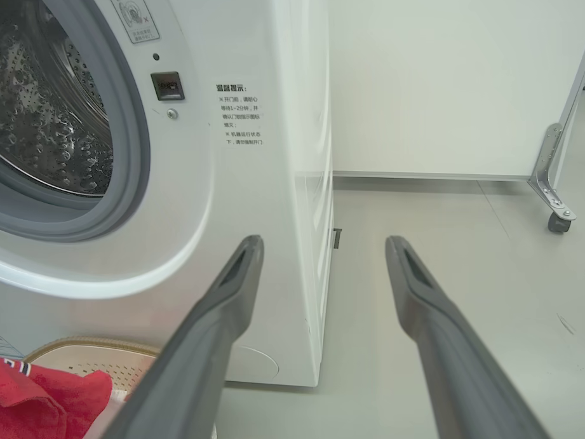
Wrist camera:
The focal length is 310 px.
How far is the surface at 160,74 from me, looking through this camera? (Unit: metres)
0.230 metres

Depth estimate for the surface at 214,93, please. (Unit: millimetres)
216 millimetres

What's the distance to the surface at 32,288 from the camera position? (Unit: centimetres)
39.9 centimetres

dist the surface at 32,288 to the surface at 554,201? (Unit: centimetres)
105.3 centimetres

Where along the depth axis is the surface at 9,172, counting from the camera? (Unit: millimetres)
401 millimetres

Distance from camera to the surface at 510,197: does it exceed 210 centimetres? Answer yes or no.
no

